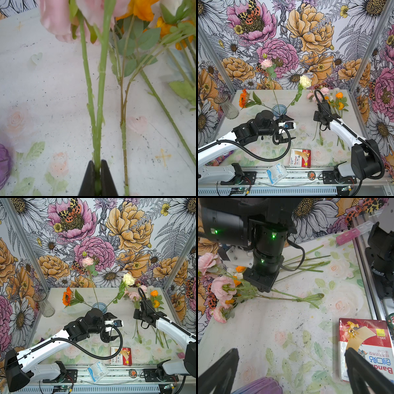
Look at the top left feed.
Quick one: point [11, 146] nearer the lens than the pink flower stem seen at [101, 95]? Answer in JSON.
Answer:
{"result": false}
closer to camera: point [10, 112] or point [181, 50]? Answer in JSON.
Answer:
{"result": "point [181, 50]"}
Distance, the pink flower stem seen at [101, 95] to point [11, 146], in cm? Answer in JSON.
Answer:
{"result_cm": 29}
For this image, determine the depth of point [184, 163]. Measure in cm. Answer in JSON.
Answer:
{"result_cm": 18}
Is point [84, 121] out past 45 centimetres from the camera? Answer in JSON.
Answer:
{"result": false}
How far is point [76, 130] from me, looking through this camera, in cm? Answer in JSON.
Answer:
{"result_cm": 23}
Point [18, 139] — depth, in cm? Answer in JSON.
Answer:
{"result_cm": 25}
